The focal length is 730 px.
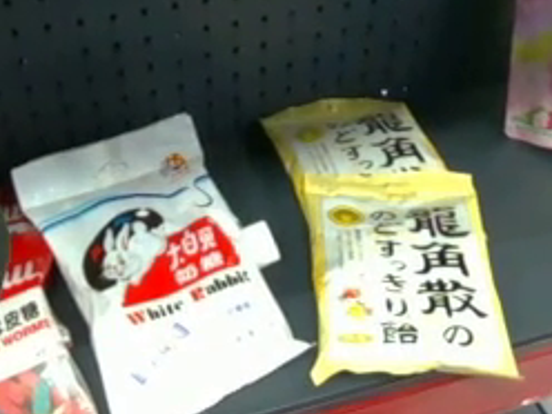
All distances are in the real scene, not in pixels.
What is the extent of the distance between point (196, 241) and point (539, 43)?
0.336 metres

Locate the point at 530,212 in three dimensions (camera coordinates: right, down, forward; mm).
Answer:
(205, 6, 604)

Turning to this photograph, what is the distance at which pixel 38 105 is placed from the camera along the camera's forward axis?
0.582 metres

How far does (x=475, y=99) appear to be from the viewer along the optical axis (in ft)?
2.318

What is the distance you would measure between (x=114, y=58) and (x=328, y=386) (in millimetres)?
304

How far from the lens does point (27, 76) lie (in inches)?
22.20

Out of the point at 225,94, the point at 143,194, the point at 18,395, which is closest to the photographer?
the point at 18,395

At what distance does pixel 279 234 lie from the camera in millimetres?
568

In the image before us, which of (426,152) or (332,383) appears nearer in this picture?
(332,383)

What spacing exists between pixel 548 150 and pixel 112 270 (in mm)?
406

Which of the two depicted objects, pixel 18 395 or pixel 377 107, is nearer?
pixel 18 395

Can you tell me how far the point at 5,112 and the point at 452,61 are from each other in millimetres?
400

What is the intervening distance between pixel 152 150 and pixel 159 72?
8.3cm

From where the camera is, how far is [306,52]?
639 millimetres

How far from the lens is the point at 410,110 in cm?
69.1

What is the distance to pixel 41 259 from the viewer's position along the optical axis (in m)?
0.480

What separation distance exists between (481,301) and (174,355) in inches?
8.27

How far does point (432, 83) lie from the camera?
2.313ft

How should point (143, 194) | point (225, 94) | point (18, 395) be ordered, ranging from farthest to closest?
1. point (225, 94)
2. point (143, 194)
3. point (18, 395)

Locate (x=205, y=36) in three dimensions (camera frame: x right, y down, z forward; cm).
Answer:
(-5.7, -13.5, 59.8)

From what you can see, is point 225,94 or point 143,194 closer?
point 143,194

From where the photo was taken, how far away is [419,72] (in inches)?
27.23

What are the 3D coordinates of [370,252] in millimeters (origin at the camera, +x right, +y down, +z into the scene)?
(67, 34, 527)
